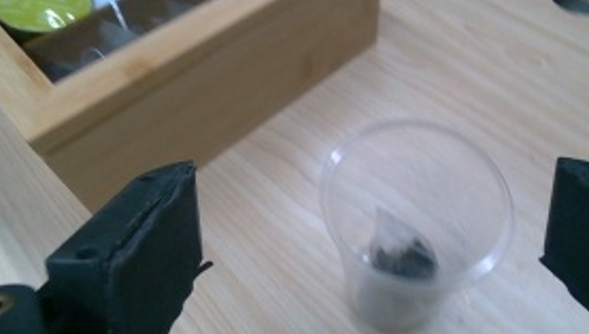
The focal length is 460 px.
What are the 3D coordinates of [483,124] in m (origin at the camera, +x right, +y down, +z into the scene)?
(0.127, -0.028, 0.299)

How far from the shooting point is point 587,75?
1.035 feet

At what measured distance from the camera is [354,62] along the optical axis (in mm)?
340

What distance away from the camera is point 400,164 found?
209 millimetres

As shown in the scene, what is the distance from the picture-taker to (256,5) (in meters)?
0.247

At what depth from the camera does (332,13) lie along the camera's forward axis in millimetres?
293

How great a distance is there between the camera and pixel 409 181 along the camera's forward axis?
221 millimetres

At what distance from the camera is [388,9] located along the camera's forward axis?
1.220 ft

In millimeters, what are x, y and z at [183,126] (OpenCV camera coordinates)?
(-61, -23, 263)

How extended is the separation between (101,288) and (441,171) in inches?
6.51

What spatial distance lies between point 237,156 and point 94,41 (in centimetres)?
10.7

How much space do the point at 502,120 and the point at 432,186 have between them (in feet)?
0.398

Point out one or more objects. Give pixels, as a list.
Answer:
- cup (415,215)

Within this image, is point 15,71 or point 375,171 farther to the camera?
point 15,71

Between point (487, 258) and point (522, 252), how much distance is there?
11.0cm

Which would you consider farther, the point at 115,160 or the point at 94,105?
the point at 115,160

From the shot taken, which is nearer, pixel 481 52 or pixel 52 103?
pixel 52 103

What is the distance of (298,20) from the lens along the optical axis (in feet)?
0.900
